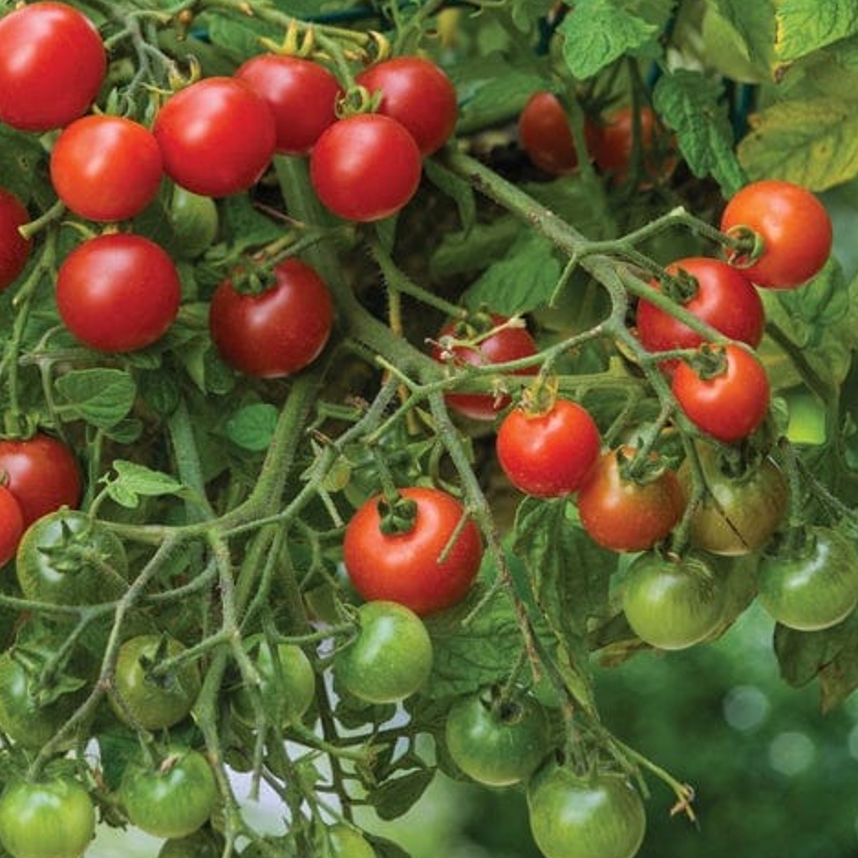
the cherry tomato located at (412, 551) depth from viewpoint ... 64.3 cm
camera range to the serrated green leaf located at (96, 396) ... 68.5 cm
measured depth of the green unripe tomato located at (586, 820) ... 63.2 cm
